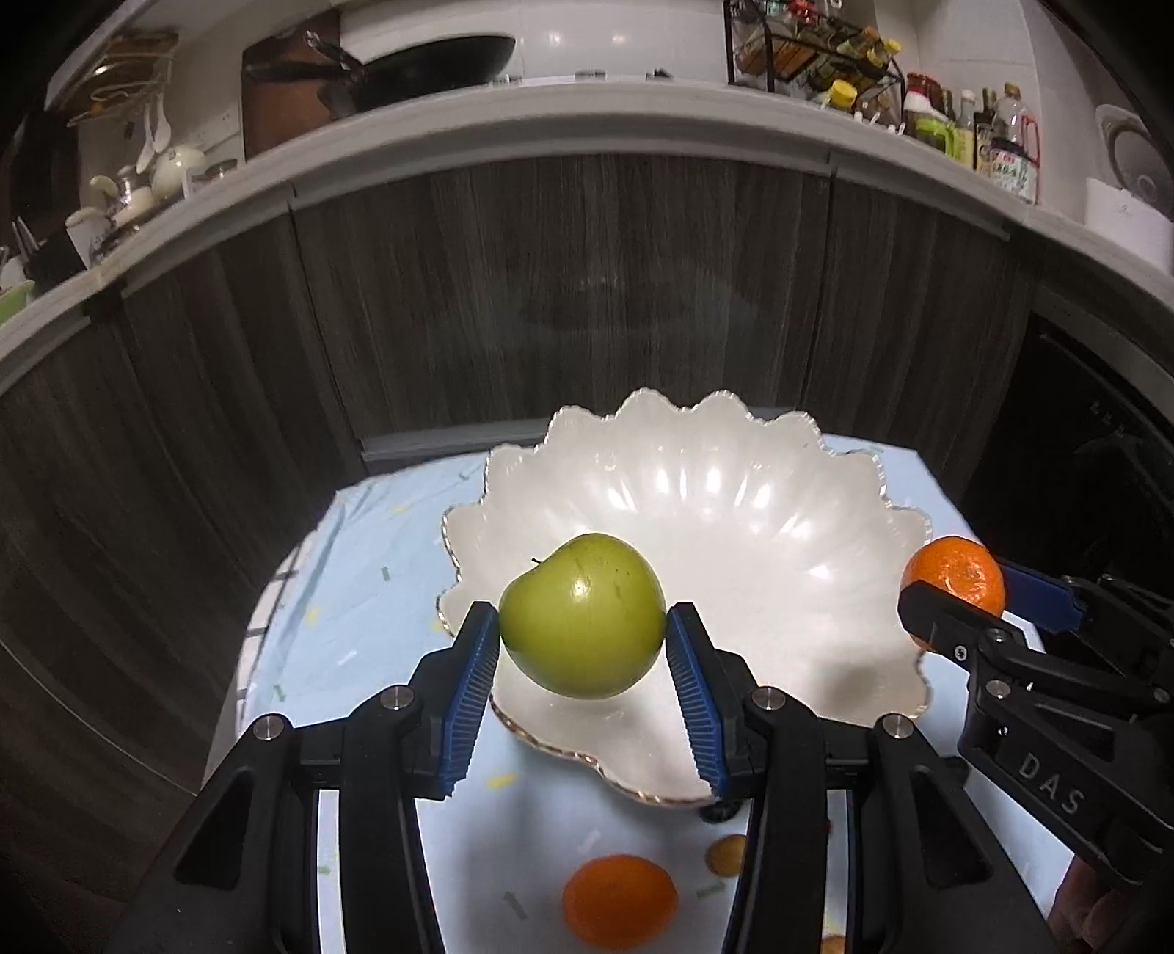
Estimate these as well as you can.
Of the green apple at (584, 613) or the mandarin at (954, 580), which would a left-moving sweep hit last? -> The green apple.
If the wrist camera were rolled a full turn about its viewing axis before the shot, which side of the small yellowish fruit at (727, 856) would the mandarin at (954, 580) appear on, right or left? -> Right.
